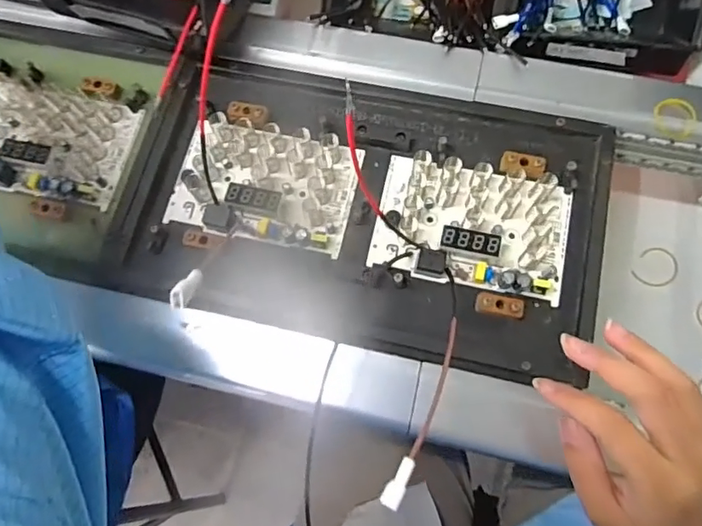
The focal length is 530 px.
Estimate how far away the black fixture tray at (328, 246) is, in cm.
39.0
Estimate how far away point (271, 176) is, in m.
0.389
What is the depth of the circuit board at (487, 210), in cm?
38.0
